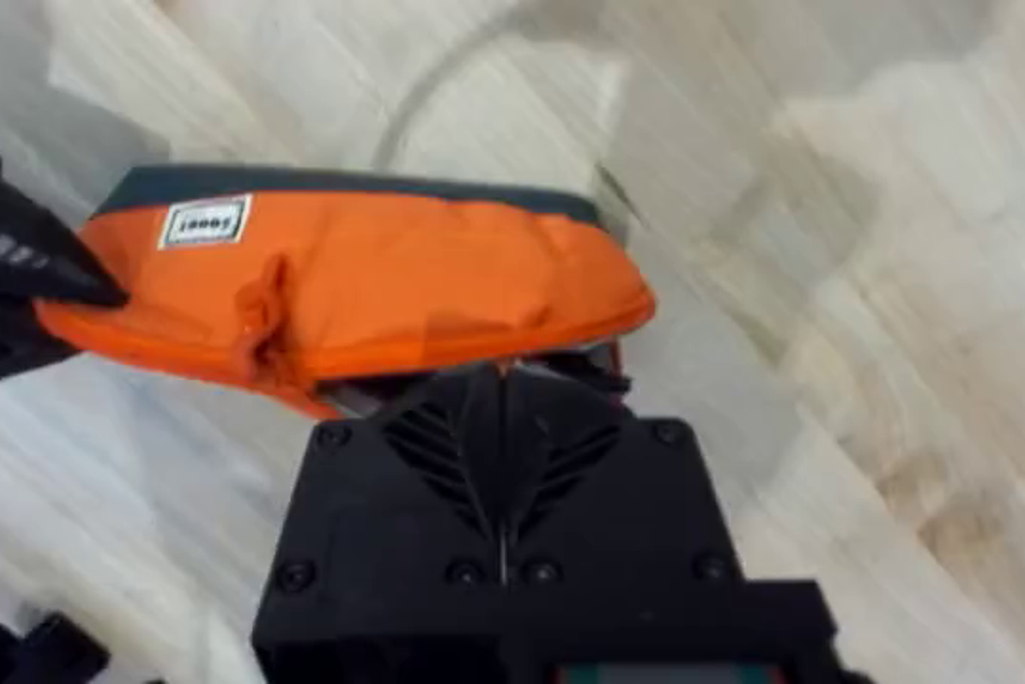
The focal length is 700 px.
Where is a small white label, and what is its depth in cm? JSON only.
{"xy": [207, 221], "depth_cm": 26.7}
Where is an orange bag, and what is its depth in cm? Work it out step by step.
Location: (308, 278)
Endpoints: (115, 277), (644, 322)
Size in the image = sqrt((644 - 115)^2 + (322 - 277)^2) = 531 px
Physical size ≈ 19.7 cm
Distance from the camera = focal length * physical size / size in the image = 700 * 19.7 / 531 = 26.0 cm
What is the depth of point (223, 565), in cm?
38.9
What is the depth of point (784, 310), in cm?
29.6
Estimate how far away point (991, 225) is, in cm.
27.3
